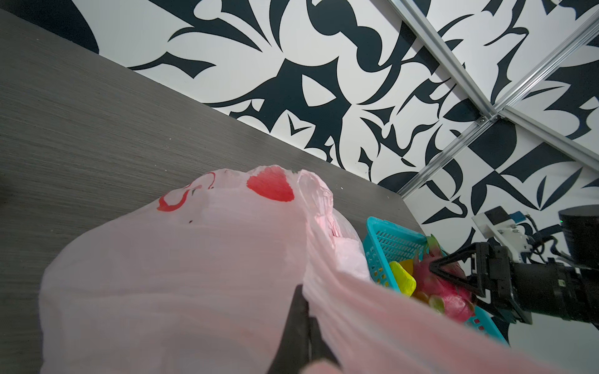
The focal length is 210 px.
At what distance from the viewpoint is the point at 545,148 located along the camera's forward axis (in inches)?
24.63

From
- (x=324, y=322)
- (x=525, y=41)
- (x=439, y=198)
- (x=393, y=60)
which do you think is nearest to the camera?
(x=324, y=322)

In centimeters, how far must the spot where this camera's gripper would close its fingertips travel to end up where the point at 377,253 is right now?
25.9

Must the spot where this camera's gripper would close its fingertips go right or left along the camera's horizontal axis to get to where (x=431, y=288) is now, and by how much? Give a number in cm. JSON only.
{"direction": "right", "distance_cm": 20.7}

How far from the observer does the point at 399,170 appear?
858 millimetres

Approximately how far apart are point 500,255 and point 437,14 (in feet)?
1.745

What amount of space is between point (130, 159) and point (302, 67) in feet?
1.346

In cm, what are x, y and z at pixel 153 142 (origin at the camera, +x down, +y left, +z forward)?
(-5.5, 25.0, 33.9)

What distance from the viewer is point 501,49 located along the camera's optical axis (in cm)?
61.2

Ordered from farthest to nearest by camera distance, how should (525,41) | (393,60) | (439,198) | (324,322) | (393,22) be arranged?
1. (439,198)
2. (525,41)
3. (393,60)
4. (393,22)
5. (324,322)

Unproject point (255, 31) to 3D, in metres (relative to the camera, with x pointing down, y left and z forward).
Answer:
(-0.304, 0.115, 0.460)

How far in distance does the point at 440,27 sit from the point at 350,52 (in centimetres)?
23.9

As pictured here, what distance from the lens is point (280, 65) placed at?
51.6cm

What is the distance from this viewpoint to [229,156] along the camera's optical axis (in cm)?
42.6

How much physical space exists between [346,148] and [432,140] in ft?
1.145

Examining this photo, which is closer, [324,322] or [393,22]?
[324,322]

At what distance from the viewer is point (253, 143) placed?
507 mm

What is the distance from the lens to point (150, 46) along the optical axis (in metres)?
0.432

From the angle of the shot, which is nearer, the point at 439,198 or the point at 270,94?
the point at 270,94

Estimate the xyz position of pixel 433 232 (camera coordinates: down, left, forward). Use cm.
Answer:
(19.7, -49.0, 81.1)

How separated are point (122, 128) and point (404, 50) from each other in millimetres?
644

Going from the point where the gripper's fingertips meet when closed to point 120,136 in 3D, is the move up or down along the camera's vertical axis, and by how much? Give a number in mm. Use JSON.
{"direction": "up", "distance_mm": 110}

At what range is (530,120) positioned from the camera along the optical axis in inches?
25.74

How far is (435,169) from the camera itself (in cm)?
86.3

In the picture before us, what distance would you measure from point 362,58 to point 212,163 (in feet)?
1.478

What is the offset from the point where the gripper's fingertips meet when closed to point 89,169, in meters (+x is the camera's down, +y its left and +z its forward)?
(-0.061, 0.267, 0.162)

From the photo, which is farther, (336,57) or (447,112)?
(447,112)
